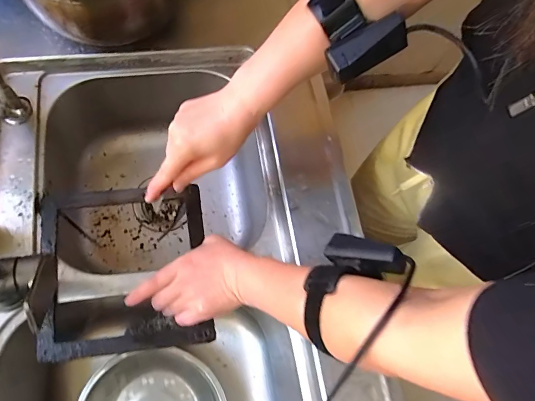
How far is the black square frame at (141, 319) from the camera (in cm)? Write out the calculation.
Edges: (34, 331), (215, 331)
Real size ≈ 22.7 cm
Apparent size = 215 - 34 = 181 px
Focal length ≈ 370 px
Distance = focal length * real size / apparent size = 370 * 22.7 / 181 = 46.4 cm
